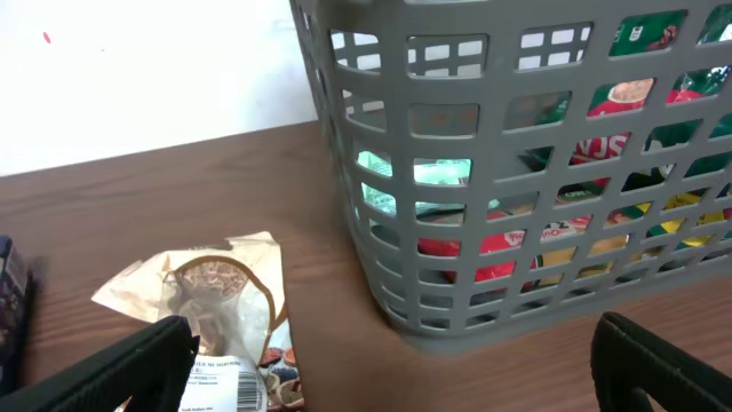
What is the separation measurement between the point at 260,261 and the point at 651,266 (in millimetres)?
303

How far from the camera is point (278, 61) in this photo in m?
0.548

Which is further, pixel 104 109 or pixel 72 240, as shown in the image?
pixel 104 109

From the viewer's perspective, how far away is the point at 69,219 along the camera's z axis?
0.426m

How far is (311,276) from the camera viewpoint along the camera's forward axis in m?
0.333

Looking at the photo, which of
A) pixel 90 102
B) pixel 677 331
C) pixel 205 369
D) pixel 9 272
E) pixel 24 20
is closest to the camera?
pixel 205 369

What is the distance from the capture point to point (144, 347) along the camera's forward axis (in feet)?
0.250

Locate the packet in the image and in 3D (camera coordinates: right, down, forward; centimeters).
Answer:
[219,309], at (-11.3, 7.8, 27.9)

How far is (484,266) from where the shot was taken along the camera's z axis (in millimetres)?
200

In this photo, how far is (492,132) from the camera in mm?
142

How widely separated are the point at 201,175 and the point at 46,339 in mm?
249

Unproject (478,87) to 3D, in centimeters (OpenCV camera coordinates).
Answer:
(3.9, -4.2, 13.0)

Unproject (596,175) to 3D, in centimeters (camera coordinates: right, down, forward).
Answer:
(10.6, -1.4, 17.1)

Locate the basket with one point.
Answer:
(515, 172)

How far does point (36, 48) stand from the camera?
1.508 ft

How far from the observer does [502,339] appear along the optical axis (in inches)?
10.69

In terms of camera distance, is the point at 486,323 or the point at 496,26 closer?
the point at 496,26

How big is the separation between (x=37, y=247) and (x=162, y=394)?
0.425m

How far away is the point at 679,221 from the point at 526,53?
0.782ft
